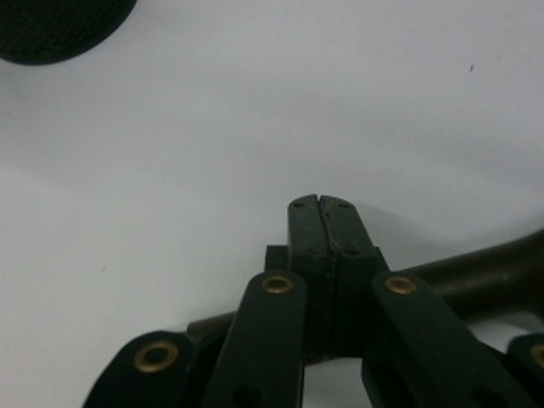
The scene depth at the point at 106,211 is 13.7 centimeters.
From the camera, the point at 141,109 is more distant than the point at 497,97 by 2.3 centimeters.
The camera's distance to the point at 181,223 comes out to 13.1 centimeters.
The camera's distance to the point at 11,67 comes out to 17.0 centimeters.
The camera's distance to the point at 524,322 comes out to 8.6 centimeters.
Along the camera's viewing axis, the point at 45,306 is 12.9 centimeters out.
